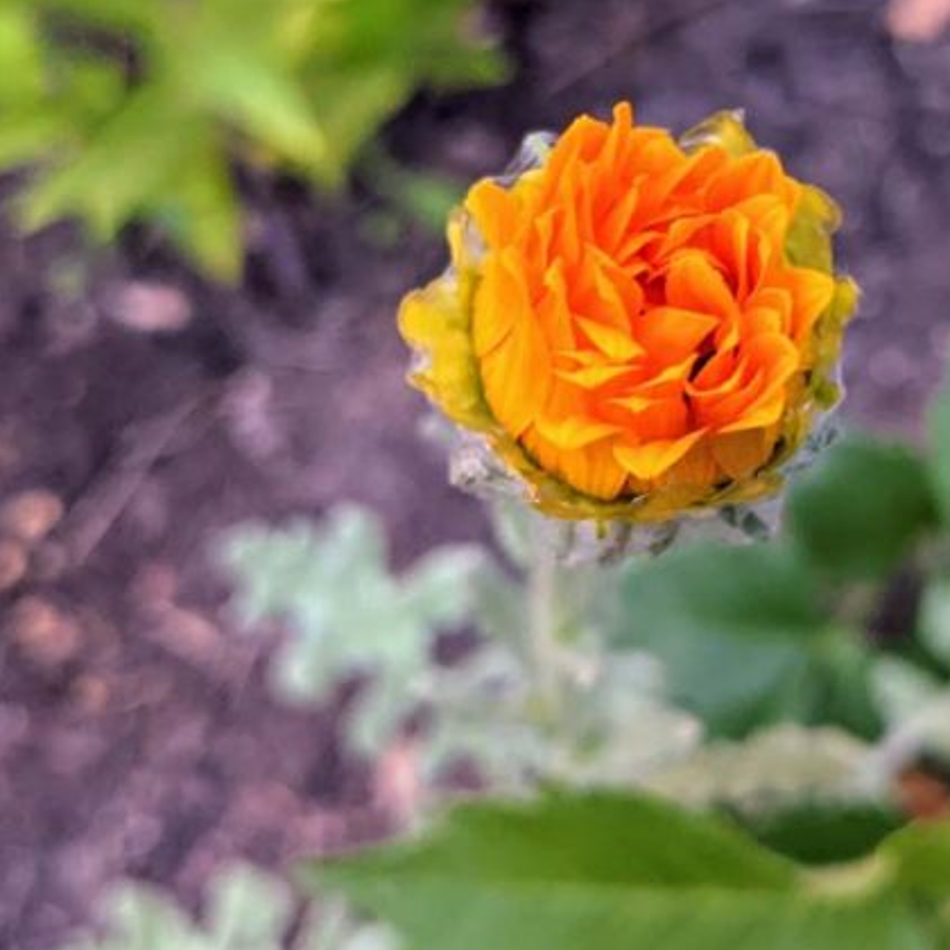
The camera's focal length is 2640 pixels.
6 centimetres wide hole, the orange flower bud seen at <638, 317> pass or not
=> Yes
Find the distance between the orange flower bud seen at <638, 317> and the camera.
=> 232 millimetres
